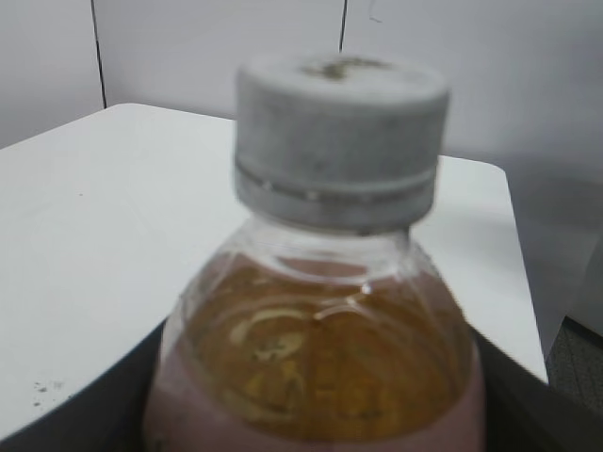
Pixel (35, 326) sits 309 mm from the camera.
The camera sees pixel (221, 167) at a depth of 549 mm.
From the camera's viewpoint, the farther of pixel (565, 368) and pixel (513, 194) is pixel (565, 368).
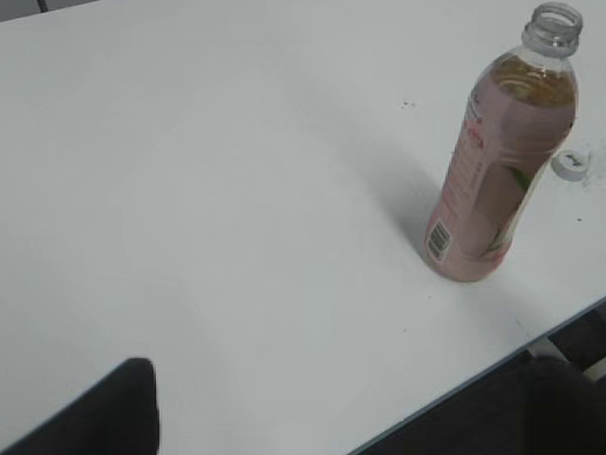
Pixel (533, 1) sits 715 mm from the camera.
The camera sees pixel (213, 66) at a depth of 607 mm.
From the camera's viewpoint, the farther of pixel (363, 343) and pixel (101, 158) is pixel (101, 158).
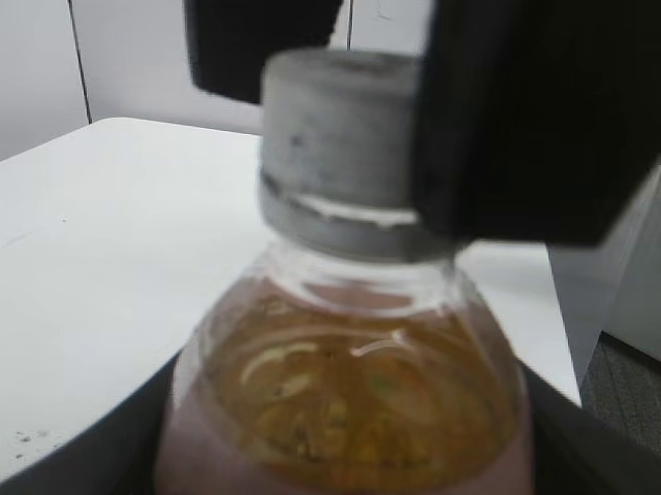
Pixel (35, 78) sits 676 mm from the camera.
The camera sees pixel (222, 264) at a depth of 410 mm.
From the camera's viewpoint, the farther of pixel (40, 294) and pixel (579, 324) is pixel (579, 324).
